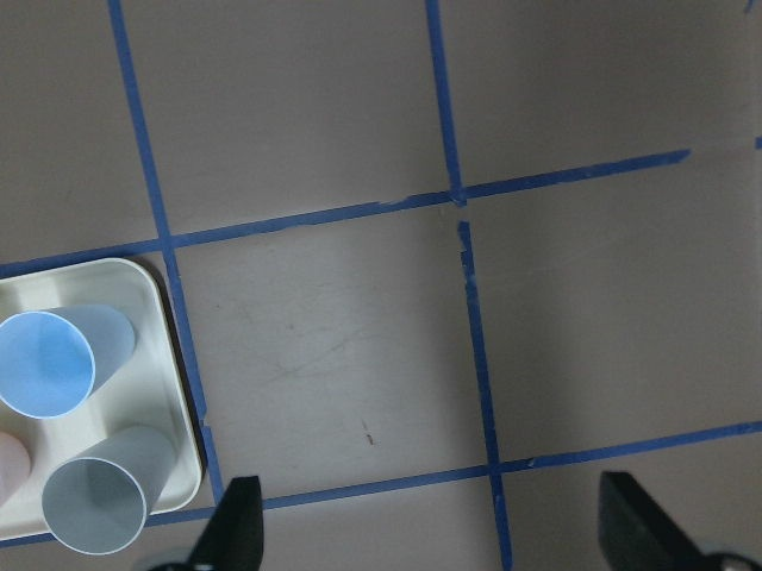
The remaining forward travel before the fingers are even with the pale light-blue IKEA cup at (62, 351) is 28.6 cm.
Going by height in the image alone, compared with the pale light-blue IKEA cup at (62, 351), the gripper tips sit lower.
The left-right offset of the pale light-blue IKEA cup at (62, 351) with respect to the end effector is 27.7 cm to the left.
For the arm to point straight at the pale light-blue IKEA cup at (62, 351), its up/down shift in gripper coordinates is 2.7 cm down.
